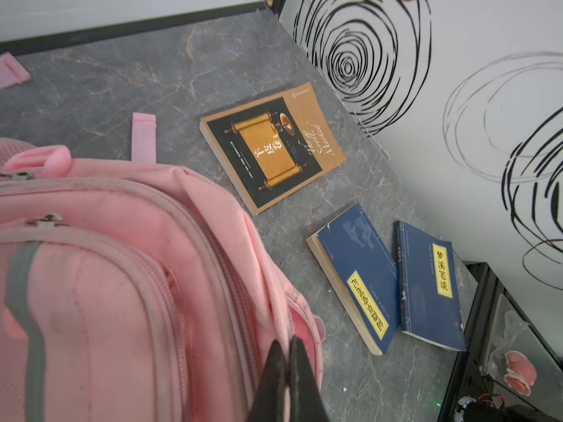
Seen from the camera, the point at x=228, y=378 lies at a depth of 11.2 cm.
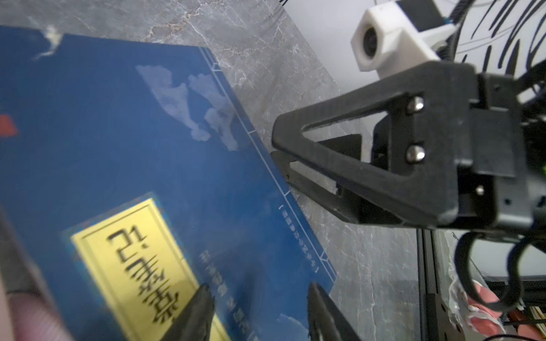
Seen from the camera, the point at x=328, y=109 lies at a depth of 10.7 cm.
